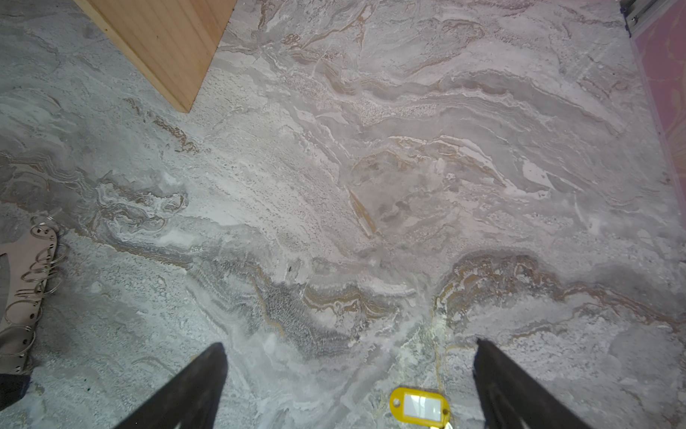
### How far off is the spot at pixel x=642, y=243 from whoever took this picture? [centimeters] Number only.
24.0

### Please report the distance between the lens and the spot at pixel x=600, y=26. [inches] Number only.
12.5

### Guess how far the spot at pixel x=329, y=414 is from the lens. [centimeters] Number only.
21.1

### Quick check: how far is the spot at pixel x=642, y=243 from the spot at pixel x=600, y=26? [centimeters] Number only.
27.1

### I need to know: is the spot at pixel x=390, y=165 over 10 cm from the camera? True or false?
true

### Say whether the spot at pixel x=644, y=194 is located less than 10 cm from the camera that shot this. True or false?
false

